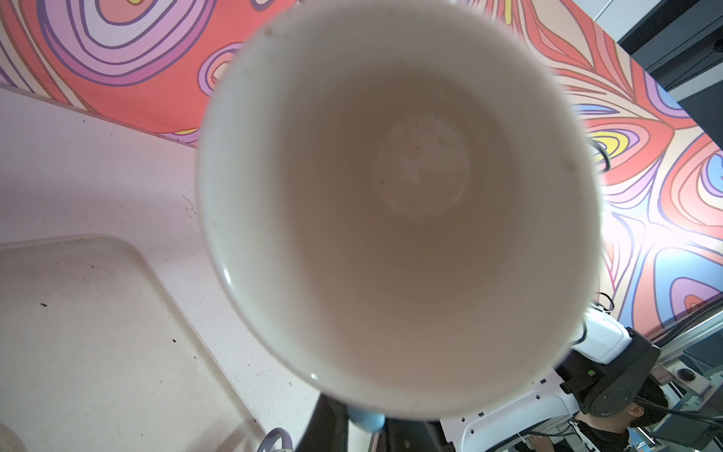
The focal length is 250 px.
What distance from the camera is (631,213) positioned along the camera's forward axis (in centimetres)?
61.1

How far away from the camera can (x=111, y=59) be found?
408 millimetres

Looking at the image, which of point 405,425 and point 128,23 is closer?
point 405,425

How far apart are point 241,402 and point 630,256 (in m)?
0.87

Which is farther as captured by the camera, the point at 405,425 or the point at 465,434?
the point at 465,434

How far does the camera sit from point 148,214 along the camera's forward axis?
38.6 cm

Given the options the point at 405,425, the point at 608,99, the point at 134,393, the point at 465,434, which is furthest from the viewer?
the point at 608,99

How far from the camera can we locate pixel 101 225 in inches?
12.63

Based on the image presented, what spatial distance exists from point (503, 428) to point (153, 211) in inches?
24.04

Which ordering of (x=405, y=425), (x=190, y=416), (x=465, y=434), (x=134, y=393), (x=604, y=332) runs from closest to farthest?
1. (x=405, y=425)
2. (x=134, y=393)
3. (x=190, y=416)
4. (x=604, y=332)
5. (x=465, y=434)

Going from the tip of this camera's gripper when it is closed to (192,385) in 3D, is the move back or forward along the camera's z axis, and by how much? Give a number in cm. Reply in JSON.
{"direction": "forward", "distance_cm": 19.9}

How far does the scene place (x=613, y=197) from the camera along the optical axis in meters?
0.62

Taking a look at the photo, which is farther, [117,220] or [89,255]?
[117,220]

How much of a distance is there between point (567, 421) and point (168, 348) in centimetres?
53.3

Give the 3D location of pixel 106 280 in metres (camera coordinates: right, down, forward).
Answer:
(-0.293, 0.062, 0.287)

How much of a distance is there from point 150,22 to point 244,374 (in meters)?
0.53

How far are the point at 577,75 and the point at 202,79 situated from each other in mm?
884

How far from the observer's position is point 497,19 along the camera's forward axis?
2.212ft

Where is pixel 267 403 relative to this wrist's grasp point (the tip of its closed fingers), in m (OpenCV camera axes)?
(-0.136, 0.190, 0.263)

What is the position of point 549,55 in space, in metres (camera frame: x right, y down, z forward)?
(0.476, -0.400, 0.647)

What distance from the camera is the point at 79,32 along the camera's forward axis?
1.187ft

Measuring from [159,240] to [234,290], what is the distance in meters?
0.42

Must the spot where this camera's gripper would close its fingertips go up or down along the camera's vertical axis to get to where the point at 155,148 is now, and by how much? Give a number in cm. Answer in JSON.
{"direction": "up", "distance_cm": 18.3}

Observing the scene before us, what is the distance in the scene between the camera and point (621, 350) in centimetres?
32.4

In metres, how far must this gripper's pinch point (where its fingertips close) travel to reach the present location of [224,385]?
0.32

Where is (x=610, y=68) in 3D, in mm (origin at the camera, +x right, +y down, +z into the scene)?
(601, -350, 615)

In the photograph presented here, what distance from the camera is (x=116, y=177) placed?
381mm
